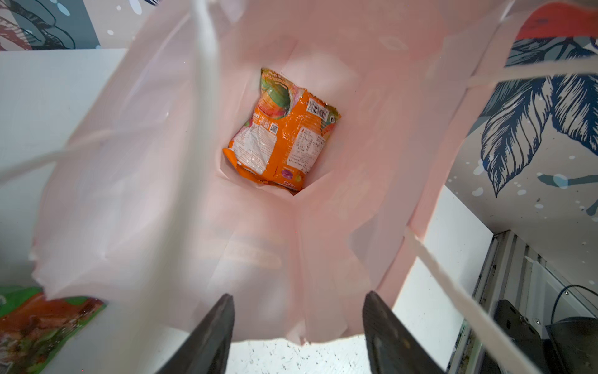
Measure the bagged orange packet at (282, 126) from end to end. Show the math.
Actual size: about 13.9 cm
Endpoints: (253, 181), (303, 88)
Apparent size = sqrt((303 - 253)^2 + (181 - 88)^2) = 106 px
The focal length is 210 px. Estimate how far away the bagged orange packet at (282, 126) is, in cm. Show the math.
Distance from the camera = focal length * actual size / apparent size = 210 * 13.9 / 106 = 27.5 cm
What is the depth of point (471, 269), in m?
0.400
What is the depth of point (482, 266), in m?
0.418
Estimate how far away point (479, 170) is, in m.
0.508
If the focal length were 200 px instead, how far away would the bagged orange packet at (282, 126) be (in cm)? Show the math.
Distance from the camera = focal length * actual size / apparent size = 200 * 13.9 / 106 = 26.2 cm
